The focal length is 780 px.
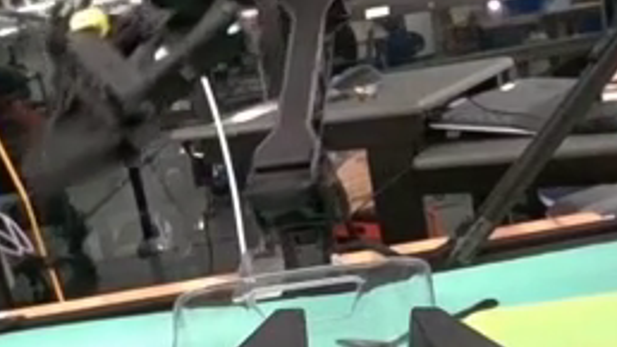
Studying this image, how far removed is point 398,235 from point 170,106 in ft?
2.167

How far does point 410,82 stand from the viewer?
1.428 m

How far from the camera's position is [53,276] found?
2.432 m

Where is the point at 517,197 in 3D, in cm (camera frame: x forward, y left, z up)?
(76.4, -20.3, -2.4)

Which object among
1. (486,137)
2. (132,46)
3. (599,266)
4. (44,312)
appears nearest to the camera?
(132,46)

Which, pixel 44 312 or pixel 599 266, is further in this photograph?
pixel 44 312

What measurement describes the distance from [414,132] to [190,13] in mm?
615

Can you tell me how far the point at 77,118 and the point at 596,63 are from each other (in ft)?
1.596

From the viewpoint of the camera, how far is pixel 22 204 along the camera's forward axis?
250.3 cm

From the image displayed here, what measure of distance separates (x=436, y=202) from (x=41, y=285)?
166.7 cm

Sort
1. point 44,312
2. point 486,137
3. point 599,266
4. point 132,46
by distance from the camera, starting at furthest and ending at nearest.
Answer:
point 486,137, point 44,312, point 599,266, point 132,46

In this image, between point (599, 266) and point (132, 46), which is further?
point (599, 266)

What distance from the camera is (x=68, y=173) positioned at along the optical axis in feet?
1.798

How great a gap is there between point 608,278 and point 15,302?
2.042m

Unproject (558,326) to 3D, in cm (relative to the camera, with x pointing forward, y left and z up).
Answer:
(50.1, -16.1, -9.9)

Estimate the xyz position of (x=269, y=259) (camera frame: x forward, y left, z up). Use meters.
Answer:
(0.834, 0.044, -0.093)

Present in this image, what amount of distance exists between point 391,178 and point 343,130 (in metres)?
0.101

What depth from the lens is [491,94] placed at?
136.0 centimetres

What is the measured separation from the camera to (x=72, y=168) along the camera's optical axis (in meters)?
0.546

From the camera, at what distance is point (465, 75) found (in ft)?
4.719

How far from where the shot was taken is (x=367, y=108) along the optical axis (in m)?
1.187

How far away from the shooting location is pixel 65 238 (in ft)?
11.165
